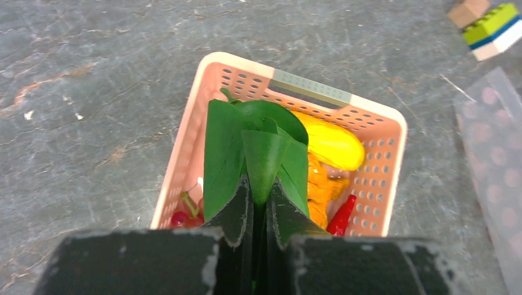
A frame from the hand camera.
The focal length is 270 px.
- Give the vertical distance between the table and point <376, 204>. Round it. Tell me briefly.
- Its height is 7 cm.
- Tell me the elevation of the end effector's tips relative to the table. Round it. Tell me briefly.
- The tips are 17 cm up.
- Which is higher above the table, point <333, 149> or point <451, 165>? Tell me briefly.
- It's point <333, 149>.
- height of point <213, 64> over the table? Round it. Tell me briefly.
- It's 8 cm up.
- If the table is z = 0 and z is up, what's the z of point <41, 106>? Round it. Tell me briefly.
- It's 0 cm up.
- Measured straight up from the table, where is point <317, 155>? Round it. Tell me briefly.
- It's 4 cm up.
